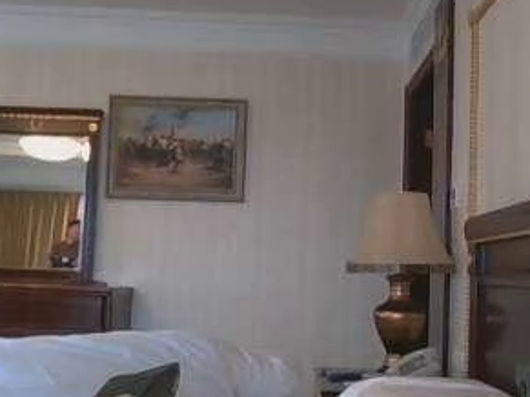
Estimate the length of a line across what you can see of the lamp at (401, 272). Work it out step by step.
Actual size ≈ 52.1 cm
Opposite edges: (375, 200), (423, 329)
Apparent size = √((423 − 375)² + (329 − 200)²) = 138 px
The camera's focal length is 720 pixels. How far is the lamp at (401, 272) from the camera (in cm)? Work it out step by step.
Depth = focal length × actual size / apparent size = 720 × 52.1 / 138 = 271.8 cm
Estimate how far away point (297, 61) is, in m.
4.00
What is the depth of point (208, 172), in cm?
392.4
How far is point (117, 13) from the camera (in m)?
3.96
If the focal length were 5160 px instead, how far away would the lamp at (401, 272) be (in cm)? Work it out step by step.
Depth = focal length × actual size / apparent size = 5160 × 52.1 / 138 = 1948.1 cm
